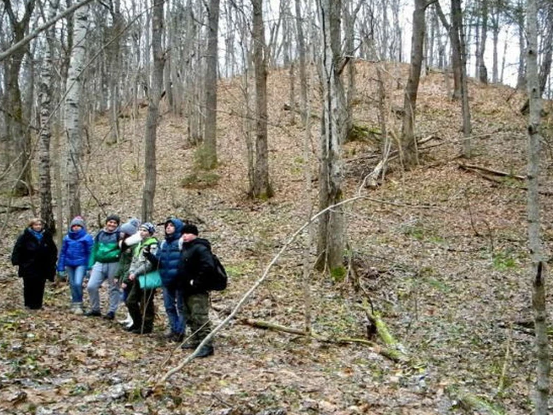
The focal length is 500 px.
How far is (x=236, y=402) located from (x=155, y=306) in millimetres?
3657

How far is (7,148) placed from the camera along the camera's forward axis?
19174mm

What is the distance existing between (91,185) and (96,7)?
38.6ft

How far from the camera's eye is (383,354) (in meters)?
7.35

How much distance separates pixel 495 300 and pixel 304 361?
516 centimetres

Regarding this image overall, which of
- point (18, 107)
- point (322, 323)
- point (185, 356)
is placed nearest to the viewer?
point (185, 356)

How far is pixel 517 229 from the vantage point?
13.9 m

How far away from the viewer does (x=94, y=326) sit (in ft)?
24.4

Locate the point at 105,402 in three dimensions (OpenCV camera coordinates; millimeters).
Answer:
(-1577, 1799, 4706)

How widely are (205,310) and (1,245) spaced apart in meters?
8.03

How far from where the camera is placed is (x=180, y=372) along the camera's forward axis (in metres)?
5.82

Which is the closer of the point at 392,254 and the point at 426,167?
the point at 392,254

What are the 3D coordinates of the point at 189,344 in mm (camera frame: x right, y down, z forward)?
(-1193, 1871, 6940)

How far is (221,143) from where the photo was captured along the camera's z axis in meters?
24.7

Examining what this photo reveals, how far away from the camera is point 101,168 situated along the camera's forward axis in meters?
21.8

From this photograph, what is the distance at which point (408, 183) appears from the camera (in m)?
17.4

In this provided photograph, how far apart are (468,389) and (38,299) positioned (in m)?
6.29

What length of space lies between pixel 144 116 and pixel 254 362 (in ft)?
98.5

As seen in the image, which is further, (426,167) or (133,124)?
(133,124)

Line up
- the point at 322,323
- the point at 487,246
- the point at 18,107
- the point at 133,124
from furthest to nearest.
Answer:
1. the point at 133,124
2. the point at 18,107
3. the point at 487,246
4. the point at 322,323

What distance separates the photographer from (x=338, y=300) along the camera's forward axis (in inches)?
383

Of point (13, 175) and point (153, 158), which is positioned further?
point (13, 175)

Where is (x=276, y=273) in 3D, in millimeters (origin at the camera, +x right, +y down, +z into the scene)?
(3, 1445, 11085)
